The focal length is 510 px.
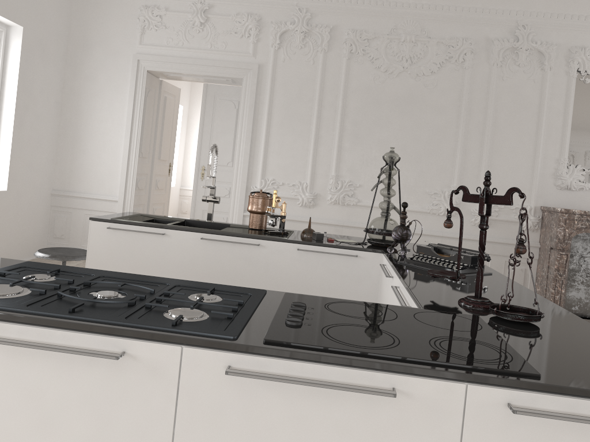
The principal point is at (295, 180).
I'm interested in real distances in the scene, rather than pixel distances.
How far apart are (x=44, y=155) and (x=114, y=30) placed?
1.75 metres

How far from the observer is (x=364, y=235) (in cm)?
603

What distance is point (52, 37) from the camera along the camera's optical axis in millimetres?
6031

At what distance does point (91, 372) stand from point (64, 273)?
1.90 ft

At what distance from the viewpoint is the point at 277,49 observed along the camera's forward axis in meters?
6.12

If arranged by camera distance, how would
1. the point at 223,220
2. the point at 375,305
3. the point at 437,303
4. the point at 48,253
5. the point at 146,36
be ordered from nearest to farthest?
the point at 375,305, the point at 437,303, the point at 48,253, the point at 146,36, the point at 223,220

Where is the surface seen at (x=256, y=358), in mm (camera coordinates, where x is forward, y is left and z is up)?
(1139, 86, -400)

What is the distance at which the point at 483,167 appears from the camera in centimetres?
592

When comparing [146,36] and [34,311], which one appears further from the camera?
[146,36]

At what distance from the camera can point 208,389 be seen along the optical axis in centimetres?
115

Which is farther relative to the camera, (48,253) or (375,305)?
(48,253)

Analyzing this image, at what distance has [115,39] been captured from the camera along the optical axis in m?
6.31

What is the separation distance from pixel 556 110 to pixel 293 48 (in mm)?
3141

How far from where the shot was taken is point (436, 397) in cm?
111

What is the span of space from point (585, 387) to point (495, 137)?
205 inches

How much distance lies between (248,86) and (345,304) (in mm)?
4857

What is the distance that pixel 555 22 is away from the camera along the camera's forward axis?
5863 mm

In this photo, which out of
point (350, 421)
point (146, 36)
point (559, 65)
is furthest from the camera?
point (146, 36)

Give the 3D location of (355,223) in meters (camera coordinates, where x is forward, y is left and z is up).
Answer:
(6.06, -0.72, -0.51)

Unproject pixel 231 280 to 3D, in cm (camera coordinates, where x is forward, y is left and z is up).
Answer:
(321, 40, -63)

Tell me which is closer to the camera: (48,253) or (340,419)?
(340,419)

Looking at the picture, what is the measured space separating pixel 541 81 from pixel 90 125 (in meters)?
5.44

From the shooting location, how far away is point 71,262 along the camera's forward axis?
6.06 metres
